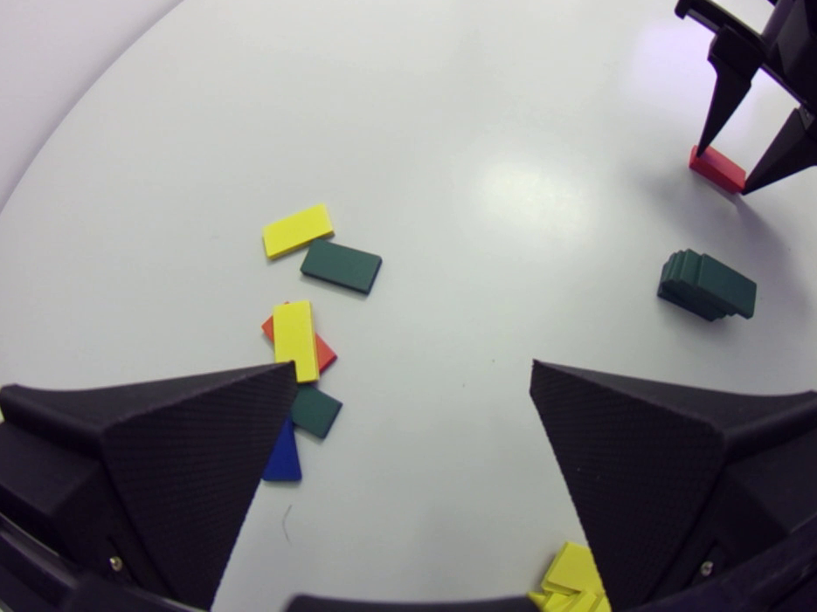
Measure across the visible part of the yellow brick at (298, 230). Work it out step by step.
Actual size: about 4.2 cm
Edge pixels: (263, 245), (329, 217)
Apparent size = sqrt((329 - 263)^2 + (245 - 217)^2) = 72 px
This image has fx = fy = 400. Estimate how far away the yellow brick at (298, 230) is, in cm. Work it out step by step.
Distance from the camera = focal length * actual size / apparent size = 400 * 4.2 / 72 = 23.3 cm
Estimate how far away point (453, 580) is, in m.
0.146
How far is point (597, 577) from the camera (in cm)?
12.5
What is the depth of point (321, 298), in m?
0.212
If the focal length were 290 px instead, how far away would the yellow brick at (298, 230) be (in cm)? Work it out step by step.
Distance from the camera = focal length * actual size / apparent size = 290 * 4.2 / 72 = 16.9 cm
